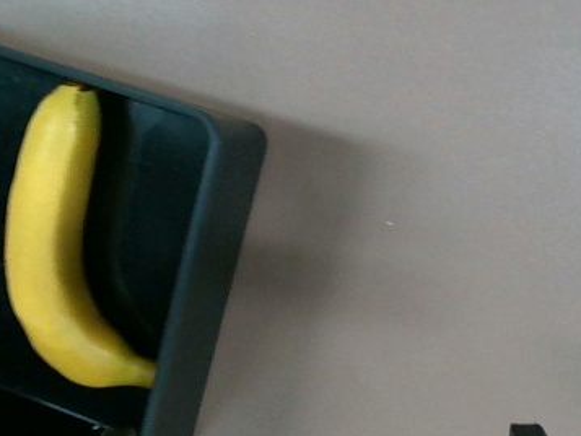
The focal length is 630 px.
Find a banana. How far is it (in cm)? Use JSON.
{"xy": [67, 329], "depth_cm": 36.5}
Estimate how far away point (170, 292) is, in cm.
39.6
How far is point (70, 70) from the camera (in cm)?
28.8
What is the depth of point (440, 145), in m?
0.354
